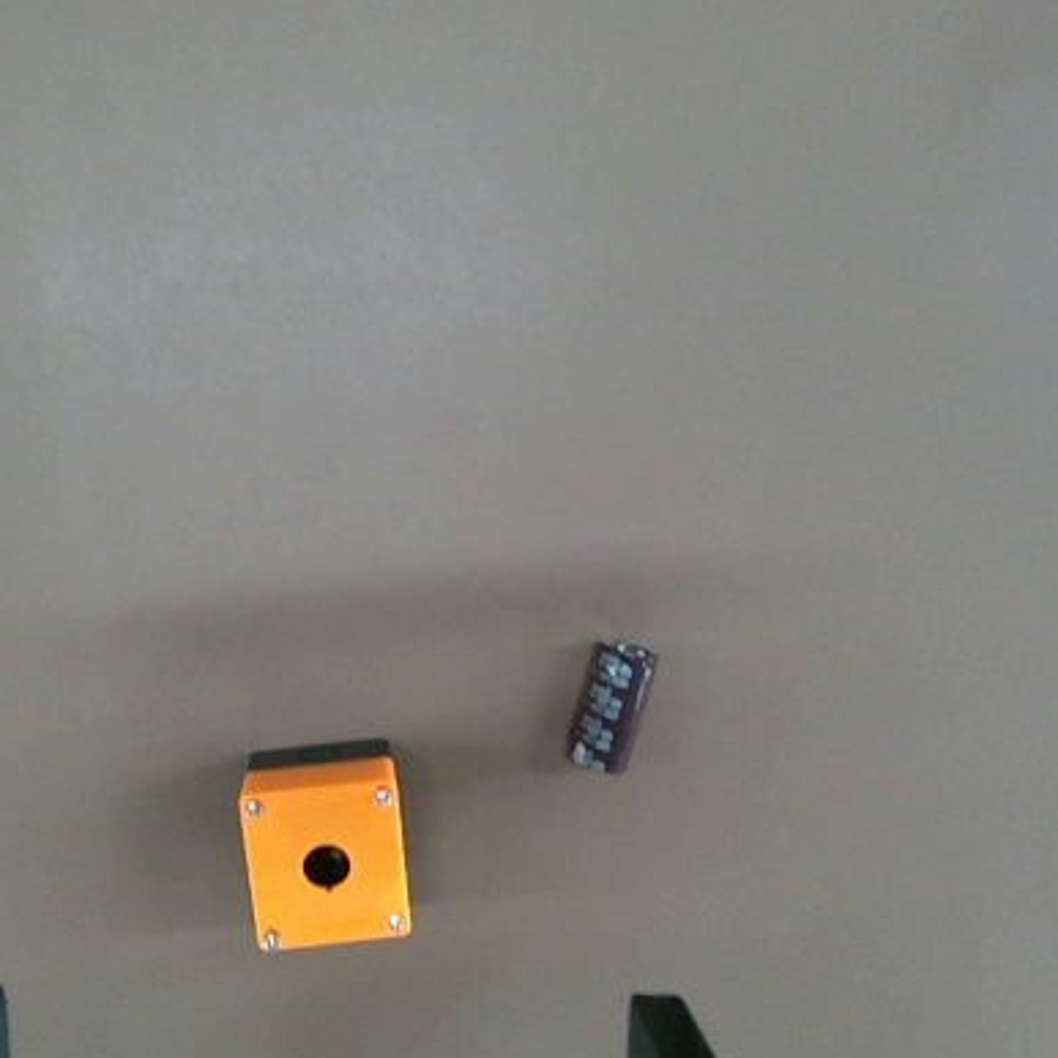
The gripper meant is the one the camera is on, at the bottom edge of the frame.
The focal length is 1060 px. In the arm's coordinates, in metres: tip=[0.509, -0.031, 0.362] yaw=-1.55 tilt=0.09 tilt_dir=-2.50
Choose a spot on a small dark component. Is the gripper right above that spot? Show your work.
Small dark component: pixel (608, 706)
Spot straight below the gripper: (329, 617)
Error right in the image ~ 0.135 m
Error up in the image ~ -0.044 m
Image right, in the arm's axes = (cos(yaw), sin(yaw)) = (cos(-1.55), sin(-1.55)) = (0.021, -1.000)
Image up, in the arm's axes = (-sin(yaw), cos(yaw)) = (1.000, 0.021)
Move = error right * image right + error up * image up = 0.135 * (0.021, -1.000) + (-0.044) * (1.000, 0.021) = (-0.041, -0.136) m
Target = tip + move = (0.509, -0.031) + (-0.041, -0.136) = (0.468, -0.167) m
Length of the move = sqrt((-0.041)**2 + (-0.136)**2) = 0.142 m
Lined up (within 0.02 m)? 0.142 >= 0.02, so no
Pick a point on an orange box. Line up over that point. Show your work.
Orange box: pixel (326, 848)
Spot straight below the gripper: (329, 617)
Error right in the image ~ -0.004 m
Error up in the image ~ -0.103 m
Image right, in the arm's axes = (cos(yaw), sin(yaw)) = (cos(-1.55), sin(-1.55)) = (0.021, -1.000)
Image up, in the arm's axes = (-sin(yaw), cos(yaw)) = (1.000, 0.021)
Move = error right * image right + error up * image up = -0.004 * (0.021, -1.000) + (-0.103) * (1.000, 0.021) = (-0.103, 0.002) m
Target = tip + move = (0.509, -0.031) + (-0.103, 0.002) = (0.406, -0.029) m
Length of the move = sqrt((-0.103)**2 + 0.002**2) = 0.103 m
Lined up before moving (within 0.02 m)? 0.103 >= 0.02, so no
